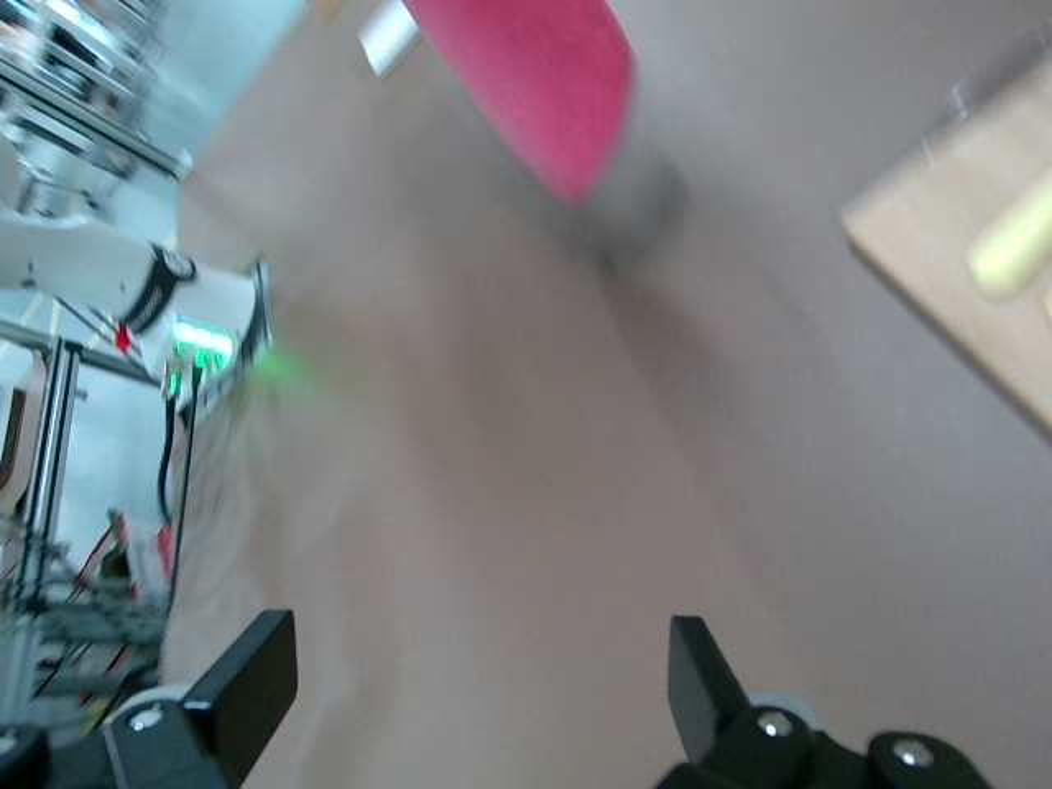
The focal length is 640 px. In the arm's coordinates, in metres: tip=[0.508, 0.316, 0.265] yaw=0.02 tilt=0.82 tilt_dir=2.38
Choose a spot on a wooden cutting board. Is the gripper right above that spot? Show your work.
Wooden cutting board: at (914, 226)
Where the gripper would land: (795, 652)
Gap right in the picture ≈ 0.118 m
Gap up in the picture ≈ 0.238 m
Picture right, in the arm's axes = (cos(yaw), sin(yaw)) = (cos(0.02), sin(0.02)) = (1.000, 0.020)
Picture up, in the arm's axes = (-sin(yaw), cos(yaw)) = (-0.020, 1.000)
Move = gap right × picture right + gap up × picture up = 0.118 × (1.000, 0.020) + 0.238 × (-0.020, 1.000) = (0.113, 0.240) m
Goal = tip + move = (0.508, 0.316) + (0.113, 0.240) = (0.621, 0.556) m
Distance to move = √(0.113² + 0.240²) = 0.265 m
Lined up (within 0.02 m)? 0.265 ≥ 0.02, so no
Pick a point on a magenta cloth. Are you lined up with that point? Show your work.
Magenta cloth: at (543, 64)
Where the gripper would land: (795, 652)
Gap right in the picture ≈ -0.011 m
Gap up in the picture ≈ 0.268 m
Picture right, in the arm's axes = (cos(yaw), sin(yaw)) = (cos(0.02), sin(0.02)) = (1.000, 0.020)
Picture up, in the arm's axes = (-sin(yaw), cos(yaw)) = (-0.020, 1.000)
Move = gap right × picture right + gap up × picture up = -0.011 × (1.000, 0.020) + 0.268 × (-0.020, 1.000) = (-0.016, 0.268) m
Goal = tip + move = (0.508, 0.316) + (-0.016, 0.268) = (0.492, 0.584) m
Distance to move = √((-0.016)² + 0.268²) = 0.268 m
Lined up (within 0.02 m)? 0.268 ≥ 0.02, so no
